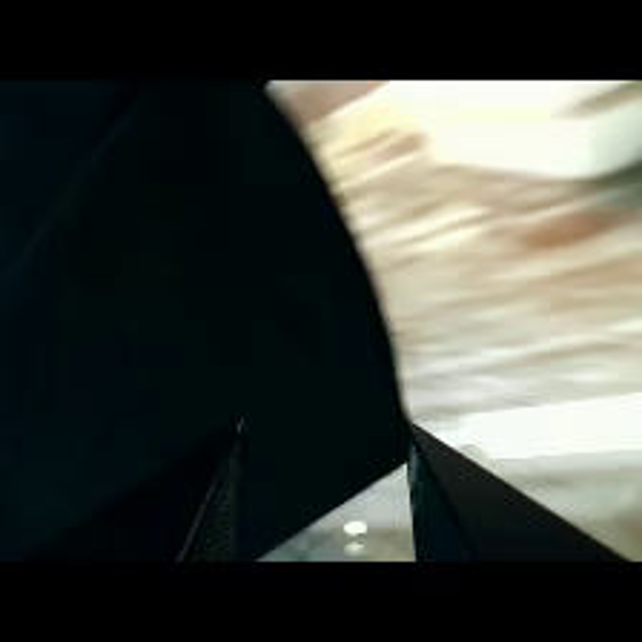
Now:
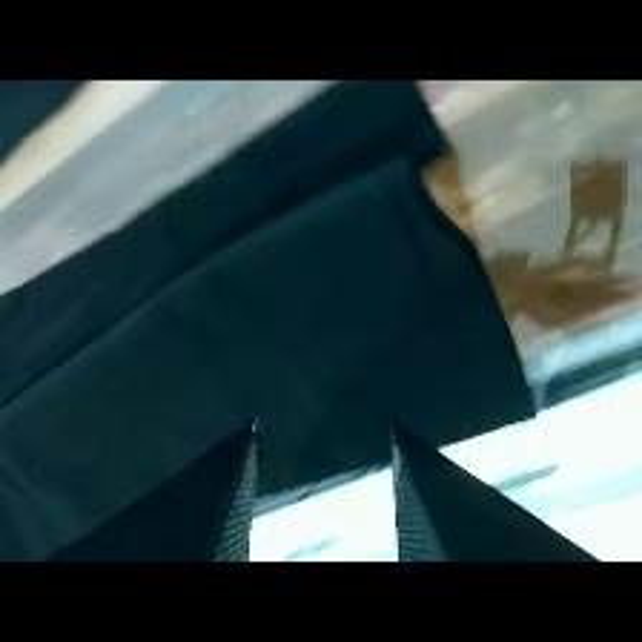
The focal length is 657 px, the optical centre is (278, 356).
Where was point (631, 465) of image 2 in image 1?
out of view
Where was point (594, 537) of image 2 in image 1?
out of view
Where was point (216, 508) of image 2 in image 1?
on the gripper
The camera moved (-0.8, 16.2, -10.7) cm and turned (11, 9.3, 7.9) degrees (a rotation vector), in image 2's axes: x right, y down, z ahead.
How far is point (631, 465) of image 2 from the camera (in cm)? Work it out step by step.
Same point in image 1: out of view, so can't triangulate
Depth ≈ 33.5 cm
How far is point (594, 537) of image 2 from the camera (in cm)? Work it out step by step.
Same point in image 1: out of view, so can't triangulate
Depth ≈ 34.9 cm
